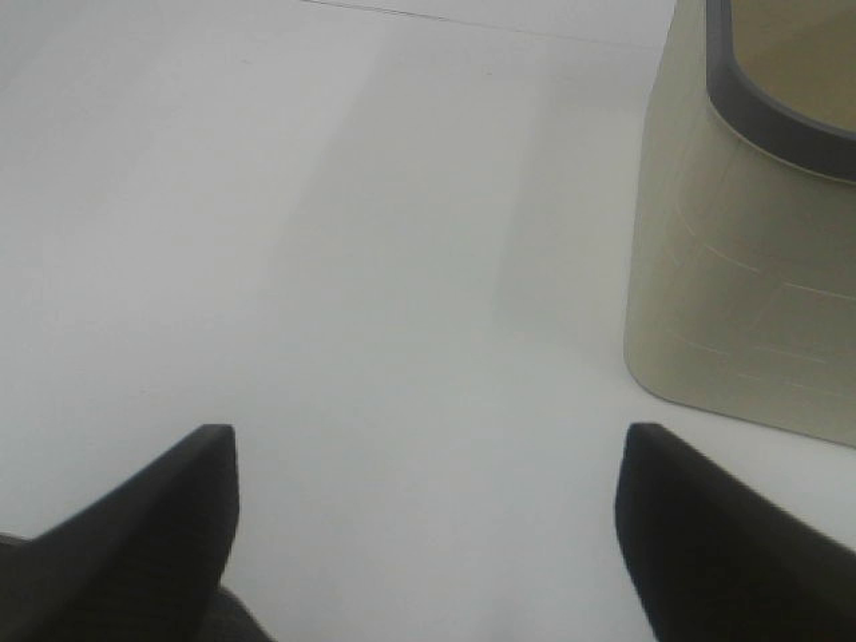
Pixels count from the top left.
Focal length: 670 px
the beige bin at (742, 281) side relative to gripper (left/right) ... Right.
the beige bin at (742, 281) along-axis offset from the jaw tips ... 0.20 m.
